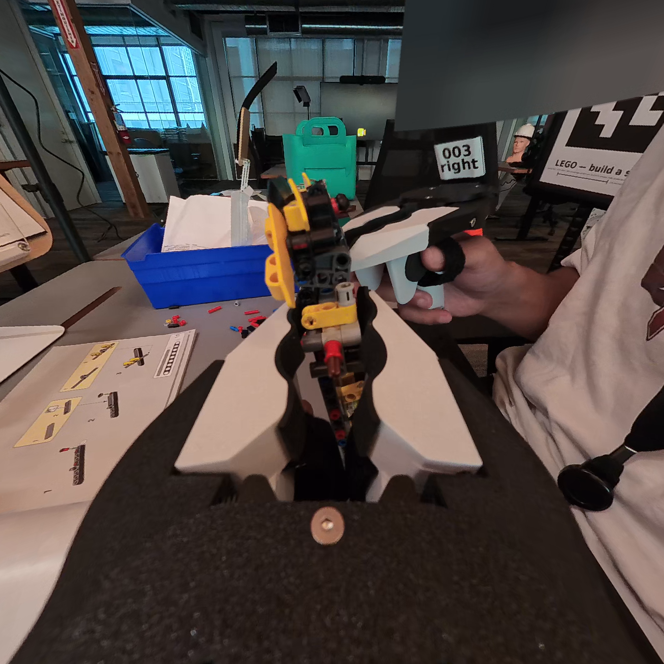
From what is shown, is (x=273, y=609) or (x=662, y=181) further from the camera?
(x=662, y=181)

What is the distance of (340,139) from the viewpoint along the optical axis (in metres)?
1.194

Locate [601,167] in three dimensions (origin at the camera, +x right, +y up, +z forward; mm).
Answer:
(509, 310, 526)

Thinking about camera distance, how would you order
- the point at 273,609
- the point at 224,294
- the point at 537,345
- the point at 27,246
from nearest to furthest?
the point at 273,609 → the point at 537,345 → the point at 27,246 → the point at 224,294

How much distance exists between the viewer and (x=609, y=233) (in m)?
0.264

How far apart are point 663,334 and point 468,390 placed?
0.731 feet

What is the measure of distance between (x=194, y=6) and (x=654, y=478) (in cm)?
723.6

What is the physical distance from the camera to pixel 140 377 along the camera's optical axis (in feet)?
1.152

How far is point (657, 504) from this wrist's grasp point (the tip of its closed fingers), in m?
0.247

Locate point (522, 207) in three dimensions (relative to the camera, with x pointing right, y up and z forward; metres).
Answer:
(2.753, 1.803, 4.028)

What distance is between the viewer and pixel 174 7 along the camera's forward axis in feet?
14.964

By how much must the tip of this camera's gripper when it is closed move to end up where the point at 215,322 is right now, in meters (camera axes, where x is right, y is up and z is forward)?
(-0.191, 0.001, 0.306)

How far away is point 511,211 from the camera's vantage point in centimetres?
390.2

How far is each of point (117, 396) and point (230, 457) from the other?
0.349 m

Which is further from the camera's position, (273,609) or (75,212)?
(75,212)

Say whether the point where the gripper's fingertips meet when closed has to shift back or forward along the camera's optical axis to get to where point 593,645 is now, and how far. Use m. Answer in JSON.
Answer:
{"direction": "back", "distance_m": 0.114}

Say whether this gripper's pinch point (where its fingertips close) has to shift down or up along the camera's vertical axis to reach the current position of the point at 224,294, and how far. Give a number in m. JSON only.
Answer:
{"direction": "up", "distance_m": 0.054}

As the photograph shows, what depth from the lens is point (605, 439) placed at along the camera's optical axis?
0.214m

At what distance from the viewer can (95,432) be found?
0.283 meters

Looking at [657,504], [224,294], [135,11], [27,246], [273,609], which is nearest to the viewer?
[273,609]

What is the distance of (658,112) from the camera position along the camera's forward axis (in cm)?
44.7

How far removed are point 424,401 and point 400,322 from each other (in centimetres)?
4.0

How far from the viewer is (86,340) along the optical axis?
42.0cm

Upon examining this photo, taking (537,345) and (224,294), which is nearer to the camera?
(537,345)

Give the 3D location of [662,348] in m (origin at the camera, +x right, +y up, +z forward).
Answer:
(0.232, -0.011, 0.195)

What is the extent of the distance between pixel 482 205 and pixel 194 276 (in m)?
0.441

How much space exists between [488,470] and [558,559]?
0.056 feet
